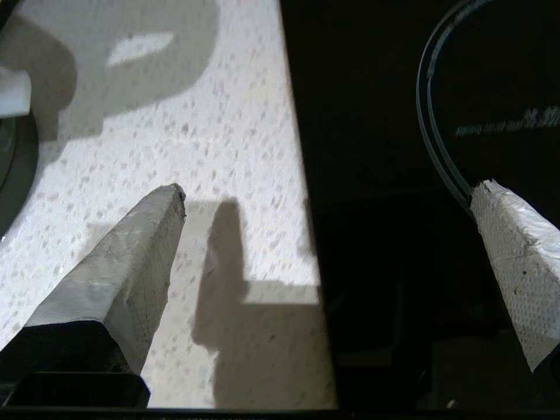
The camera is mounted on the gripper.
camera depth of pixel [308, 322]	15.3 cm
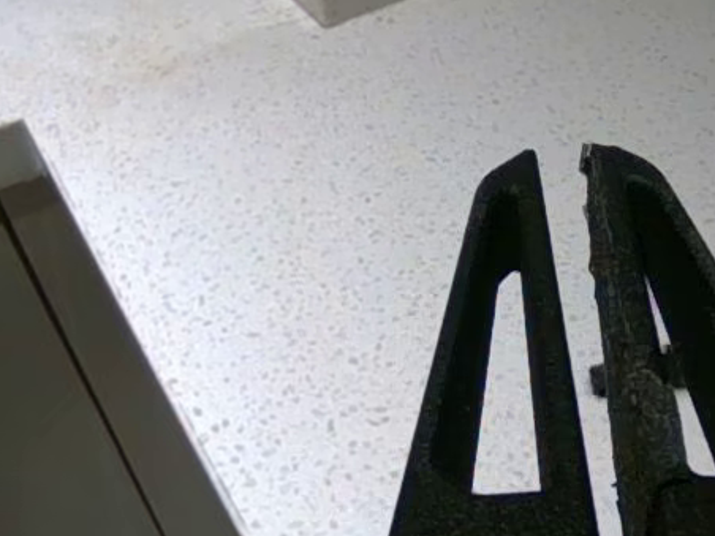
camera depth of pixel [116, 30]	61.3 cm
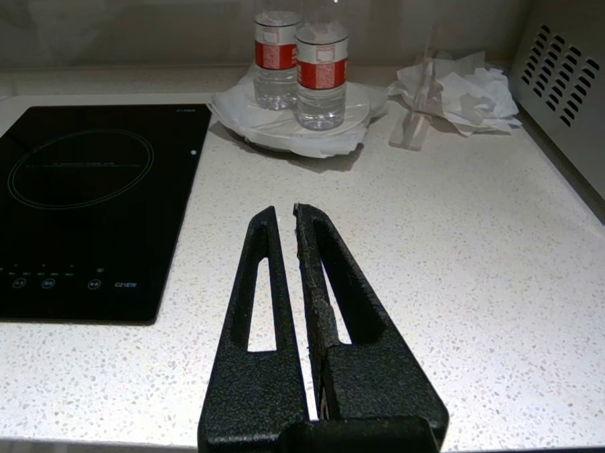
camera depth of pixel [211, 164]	55.0 cm
